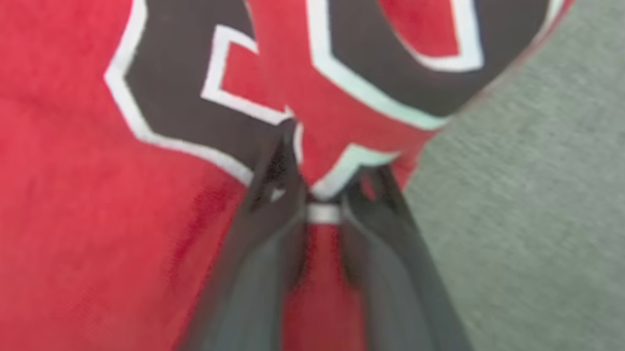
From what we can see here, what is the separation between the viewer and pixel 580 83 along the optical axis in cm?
14.7

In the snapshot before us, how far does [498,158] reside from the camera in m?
0.146

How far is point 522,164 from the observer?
147mm

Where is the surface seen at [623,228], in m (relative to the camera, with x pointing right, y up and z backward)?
(0.090, -0.015, -0.154)

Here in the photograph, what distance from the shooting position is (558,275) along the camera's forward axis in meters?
0.153

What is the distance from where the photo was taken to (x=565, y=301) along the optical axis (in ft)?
0.507

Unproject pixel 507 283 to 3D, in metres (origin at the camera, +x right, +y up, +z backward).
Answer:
(0.054, -0.030, -0.151)

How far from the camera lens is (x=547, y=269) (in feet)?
0.500

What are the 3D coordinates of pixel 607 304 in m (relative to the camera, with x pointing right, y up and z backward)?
(0.085, -0.037, -0.157)

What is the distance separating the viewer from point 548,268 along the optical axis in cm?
15.2

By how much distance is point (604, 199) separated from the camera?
15.2 cm

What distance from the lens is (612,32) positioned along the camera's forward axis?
147mm
